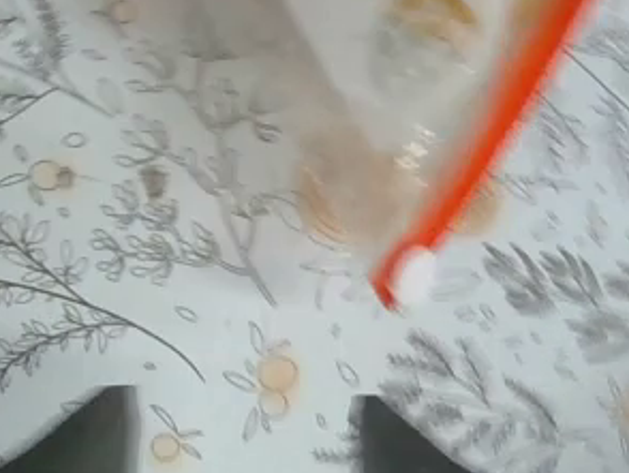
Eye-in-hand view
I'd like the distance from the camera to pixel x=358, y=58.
193 millimetres
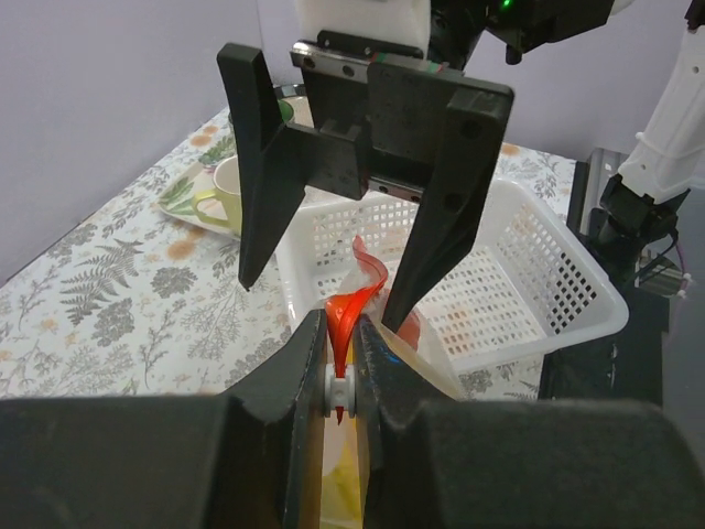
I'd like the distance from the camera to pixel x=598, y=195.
742 millimetres
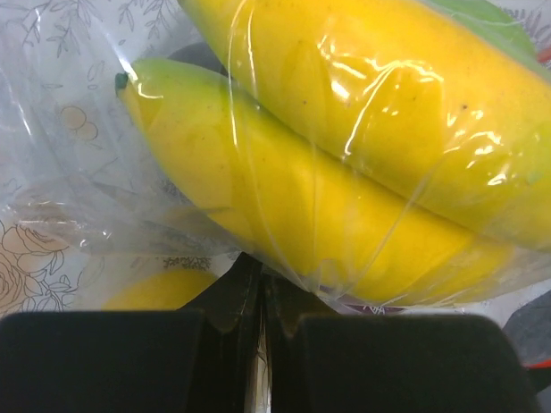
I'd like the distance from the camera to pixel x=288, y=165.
87 millimetres
